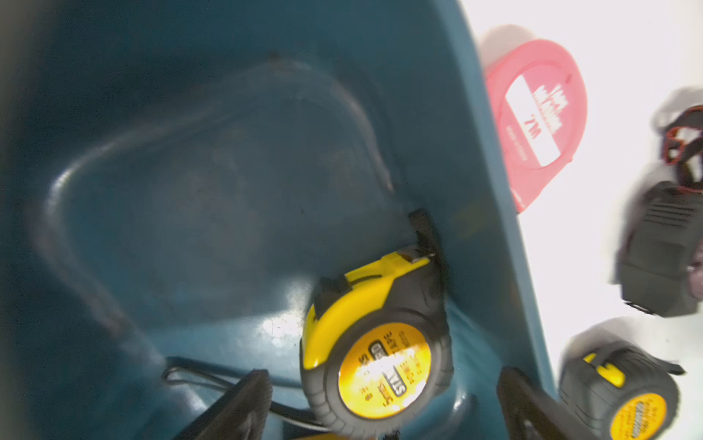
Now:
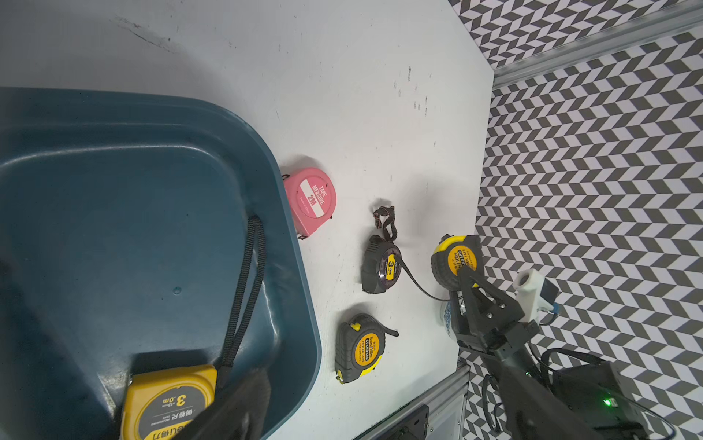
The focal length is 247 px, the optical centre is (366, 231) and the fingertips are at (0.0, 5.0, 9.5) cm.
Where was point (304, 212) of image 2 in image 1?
[516, 159]
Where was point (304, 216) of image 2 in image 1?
[516, 170]
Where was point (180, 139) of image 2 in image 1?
[261, 60]
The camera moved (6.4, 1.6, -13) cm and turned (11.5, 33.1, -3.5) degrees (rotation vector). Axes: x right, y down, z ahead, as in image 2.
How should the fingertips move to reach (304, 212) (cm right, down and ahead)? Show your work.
Match in image 1: (516, 159)
Lens distortion: small
Without the rotation = (516, 159) rotated by (-11.5, -33.1, 3.5) degrees = (358, 222)
Disparity in x = 358 - 304 = 54 px
Pixels from centre = 358 - 366 = -8 px
Depth = (focal length * move right - pixels from centre * move ahead) / disparity = (247 * 6.4 - (-8) * (-13)) / 54 = (1580.8 - 104) / 54 = 1476.8 / 54 = 27.3 cm
Right of the camera = (x - centre x) * depth / focal length = (304 - 366) * 27.3 / 247 = -6.9 cm
Down from the camera = (y - centre y) * depth / focal length = (212 - 231) * 27.3 / 247 = -2.1 cm
Offset = (right, down, depth) - fingertips = (-6.9, -2.1, 27.3) - (0.0, 5.0, 9.5) = (-6.9, -7.1, 17.8) cm
If I closed now, would that point be between the fingertips? no
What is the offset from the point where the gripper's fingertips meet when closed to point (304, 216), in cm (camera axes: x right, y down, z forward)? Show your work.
Match in image 1: (516, 170)
Lens distortion: small
Without the rotation = (516, 170) rotated by (-11.5, -33.1, 3.5) degrees = (358, 231)
Disparity in x = 358 - 304 = 54 px
Pixels from centre = 358 - 366 = -8 px
Depth = (focal length * move right - pixels from centre * move ahead) / disparity = (247 * 6.4 - (-8) * (-13)) / 54 = (1580.8 - 104) / 54 = 1476.8 / 54 = 27.3 cm
Right of the camera ~ -6.8 cm
Down from the camera ~ -1.5 cm
Offset = (right, down, depth) - fingertips = (-6.8, -1.5, 27.3) - (0.0, 5.0, 9.5) = (-6.8, -6.5, 17.8) cm
If I closed now, would that point be between the fingertips? no
